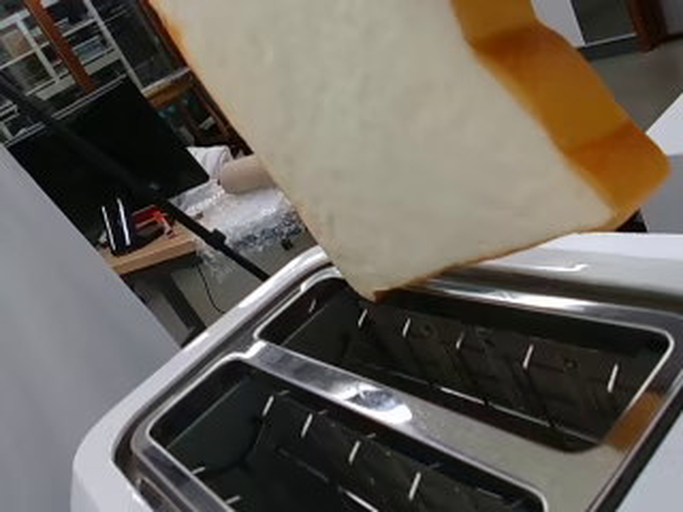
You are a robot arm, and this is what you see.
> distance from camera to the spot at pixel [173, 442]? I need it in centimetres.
21.9 centimetres
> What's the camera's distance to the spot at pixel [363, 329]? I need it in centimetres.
25.6 centimetres
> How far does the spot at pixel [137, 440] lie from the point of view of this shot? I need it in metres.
0.213 metres
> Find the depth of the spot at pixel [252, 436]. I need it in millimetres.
232 millimetres
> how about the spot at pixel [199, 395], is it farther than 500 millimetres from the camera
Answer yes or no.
no
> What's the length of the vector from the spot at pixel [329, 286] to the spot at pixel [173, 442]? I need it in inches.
3.2 inches
